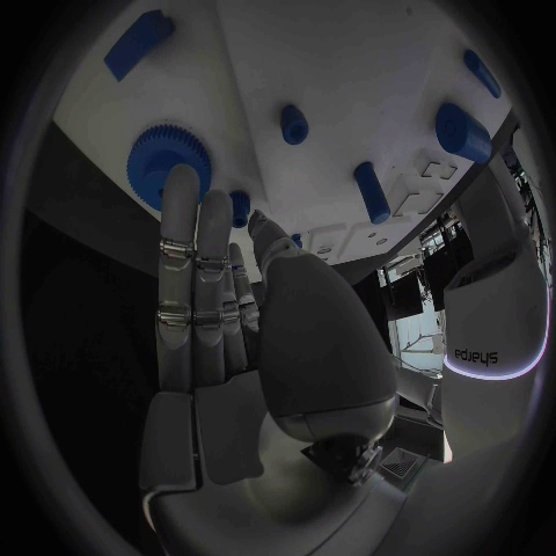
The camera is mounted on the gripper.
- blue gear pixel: (166,159)
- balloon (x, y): No balloon in this image.
